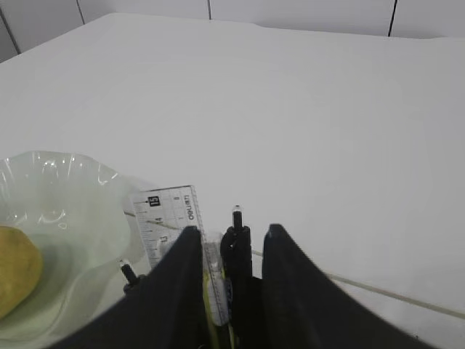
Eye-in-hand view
Along the image's vertical axis, the yellow pear at (19, 257) is displaced from the ruffled translucent plate at (62, 198) in this direction: down.
Side of the ruffled translucent plate at (62, 198) the gripper is on (as seen in the image): right
In image coordinates, the yellow pear at (19, 257) lies on the following side of the gripper: left.
